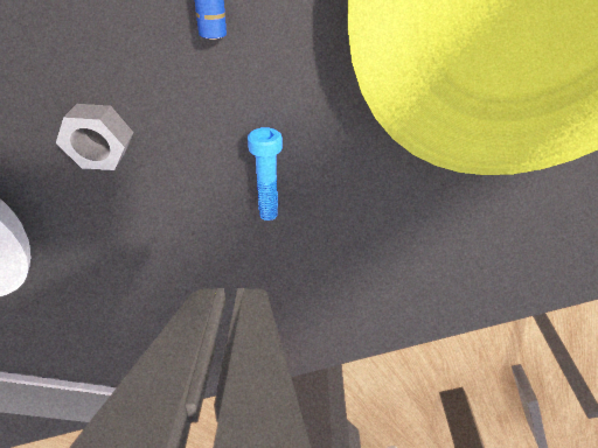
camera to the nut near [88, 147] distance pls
7.1 in
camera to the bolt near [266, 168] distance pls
7.1 in
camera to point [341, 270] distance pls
9.8 in
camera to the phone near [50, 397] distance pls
13.9 in
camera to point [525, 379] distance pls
83.4 in
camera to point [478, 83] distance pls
6.4 in
